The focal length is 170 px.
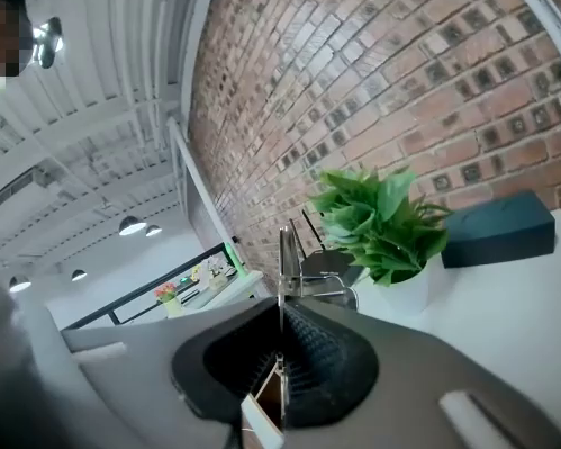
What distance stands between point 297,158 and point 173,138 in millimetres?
2018

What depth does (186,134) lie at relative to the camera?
1.673 metres

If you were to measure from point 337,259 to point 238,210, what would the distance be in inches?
42.64

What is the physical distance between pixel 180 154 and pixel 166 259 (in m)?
3.164

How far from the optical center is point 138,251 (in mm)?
3783

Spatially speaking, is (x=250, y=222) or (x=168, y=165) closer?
(x=250, y=222)

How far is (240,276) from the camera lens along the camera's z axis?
1021 mm

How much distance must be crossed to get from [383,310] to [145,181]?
371.2 centimetres

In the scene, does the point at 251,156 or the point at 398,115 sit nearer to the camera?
the point at 398,115

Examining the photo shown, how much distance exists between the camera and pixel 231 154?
109.1cm

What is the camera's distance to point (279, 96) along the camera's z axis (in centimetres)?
57.5

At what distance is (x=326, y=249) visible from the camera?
2.190 feet

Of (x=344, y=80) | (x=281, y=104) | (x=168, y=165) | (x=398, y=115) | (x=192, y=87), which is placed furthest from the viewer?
(x=168, y=165)

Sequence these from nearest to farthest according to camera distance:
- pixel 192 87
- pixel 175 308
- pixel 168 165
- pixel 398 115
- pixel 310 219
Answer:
pixel 398 115, pixel 310 219, pixel 175 308, pixel 192 87, pixel 168 165

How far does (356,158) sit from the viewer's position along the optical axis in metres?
0.479

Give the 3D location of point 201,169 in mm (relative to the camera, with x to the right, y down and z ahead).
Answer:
(-898, -621, 1768)

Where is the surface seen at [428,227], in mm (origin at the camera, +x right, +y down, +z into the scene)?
(219, 7, 201)

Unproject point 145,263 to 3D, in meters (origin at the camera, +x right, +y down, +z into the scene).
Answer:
(-3.627, 1.085, 3.825)

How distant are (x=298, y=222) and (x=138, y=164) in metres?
3.164

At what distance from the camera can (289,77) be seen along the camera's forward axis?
1.629 ft

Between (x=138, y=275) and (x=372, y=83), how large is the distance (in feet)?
18.121

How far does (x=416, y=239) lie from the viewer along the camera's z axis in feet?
0.715

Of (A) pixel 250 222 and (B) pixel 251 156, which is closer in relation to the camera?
(B) pixel 251 156
